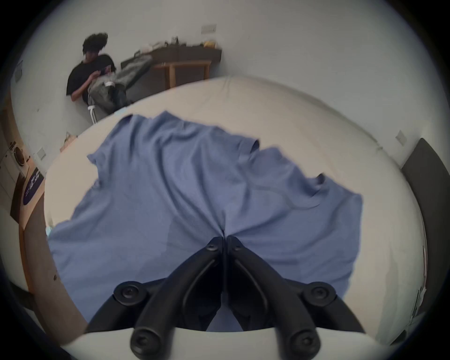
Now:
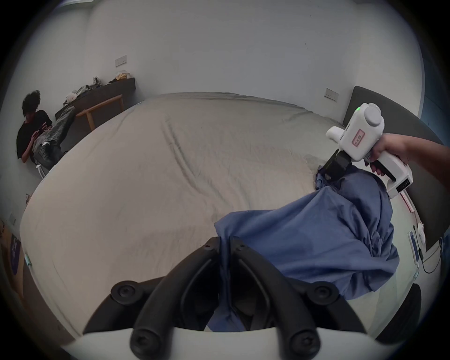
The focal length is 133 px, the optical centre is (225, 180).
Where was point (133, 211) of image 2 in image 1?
[320, 218]
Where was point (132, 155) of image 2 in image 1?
[281, 141]
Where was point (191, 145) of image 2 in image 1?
[334, 157]
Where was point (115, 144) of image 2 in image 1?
[241, 114]
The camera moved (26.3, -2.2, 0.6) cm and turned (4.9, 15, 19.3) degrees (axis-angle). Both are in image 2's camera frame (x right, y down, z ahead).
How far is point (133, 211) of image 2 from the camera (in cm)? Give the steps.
Same point in image 1: (320, 218)
Lens distortion: too large to triangulate
Estimated depth ≈ 18.5 cm
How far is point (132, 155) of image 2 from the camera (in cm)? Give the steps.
Same point in image 1: (281, 141)
Lens distortion: too large to triangulate
Estimated depth ≈ 29.2 cm
